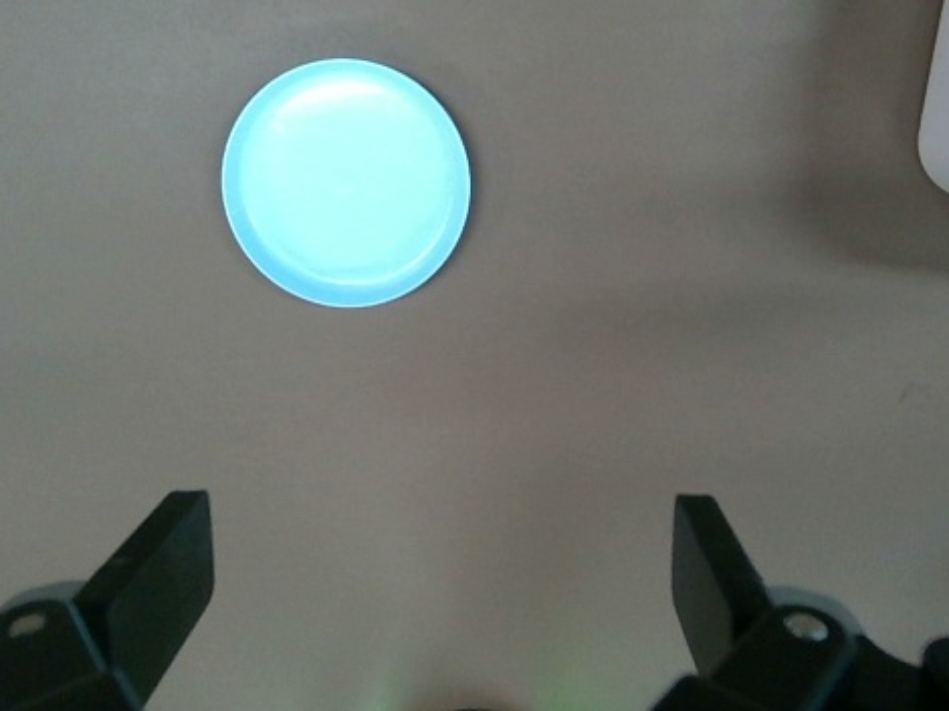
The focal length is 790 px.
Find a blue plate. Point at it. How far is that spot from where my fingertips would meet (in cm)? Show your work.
Where the fingertips would meet: at (441, 538), depth ≈ 16.4 cm
Blue plate: at (348, 174), depth ≈ 59.5 cm
Forward = object depth − fingertip depth = 59.5 − 16.4 = 43.1 cm
Right of the fingertips ≈ -9.8 cm
Down from the fingertips ≈ -11.4 cm
Total distance = √(forward² + right² + down²) = √(43.1² + (-9.8)² + (-11.4)²) = 45.6 cm
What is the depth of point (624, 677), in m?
0.674
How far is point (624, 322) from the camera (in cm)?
61.9
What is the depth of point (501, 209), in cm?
60.3
